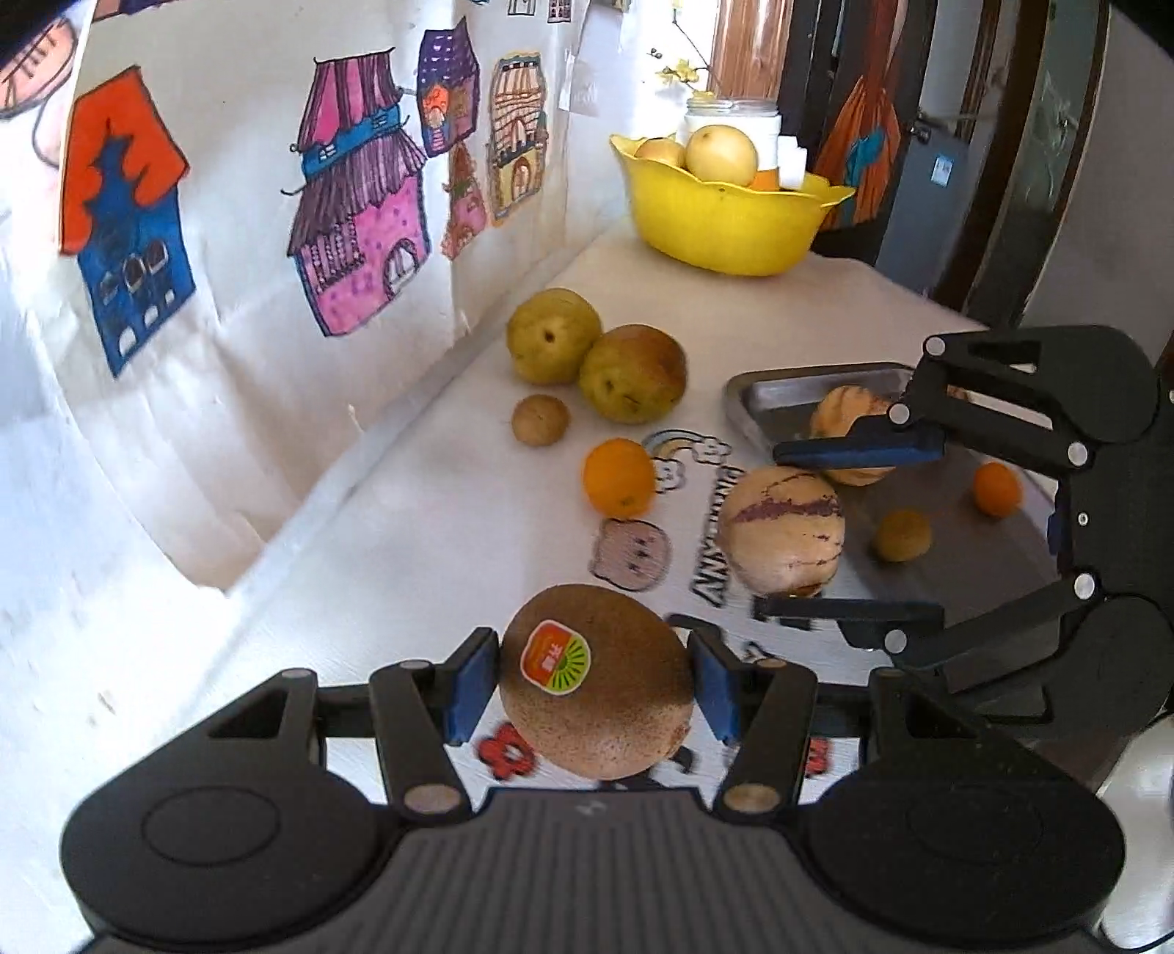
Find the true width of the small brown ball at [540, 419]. roughly 2.8 cm
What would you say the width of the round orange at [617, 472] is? Roughly 3.1 cm.
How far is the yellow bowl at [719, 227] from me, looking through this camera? 38.5 cm or so.
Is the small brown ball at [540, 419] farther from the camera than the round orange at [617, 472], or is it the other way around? The small brown ball is deeper.
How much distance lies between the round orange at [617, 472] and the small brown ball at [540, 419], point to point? I'd say 5.7 cm.
